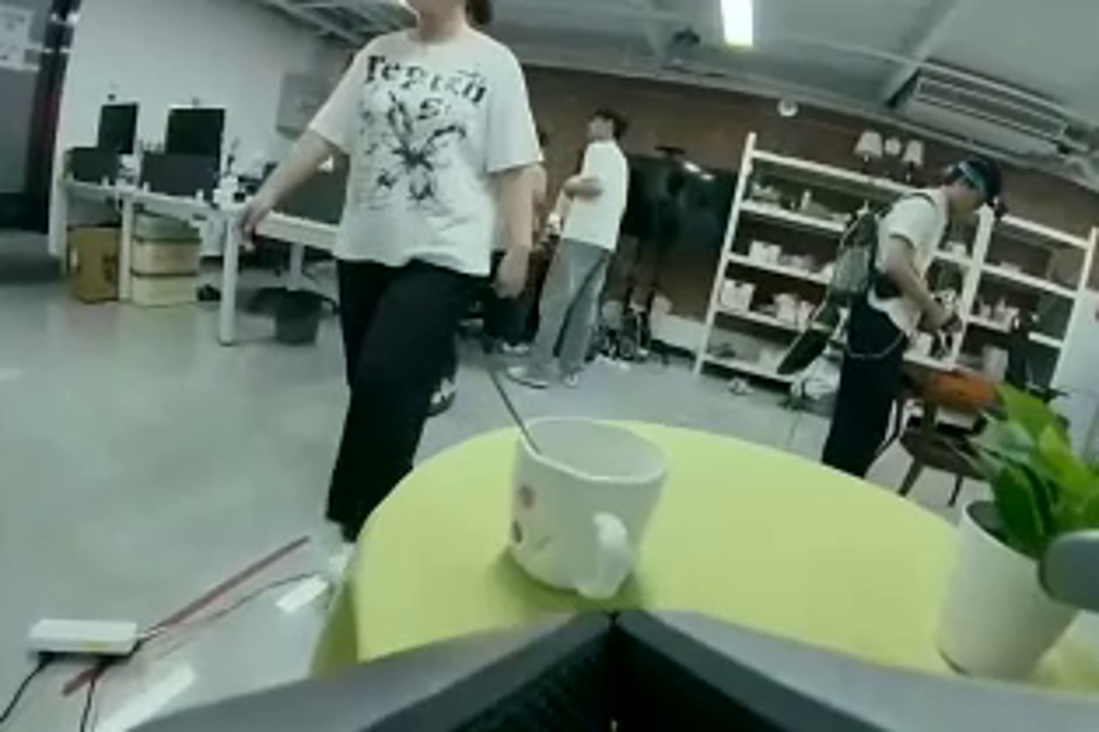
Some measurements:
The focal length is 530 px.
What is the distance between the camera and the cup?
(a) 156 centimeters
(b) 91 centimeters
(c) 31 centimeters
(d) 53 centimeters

(c)

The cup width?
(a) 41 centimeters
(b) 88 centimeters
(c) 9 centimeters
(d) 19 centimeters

(c)

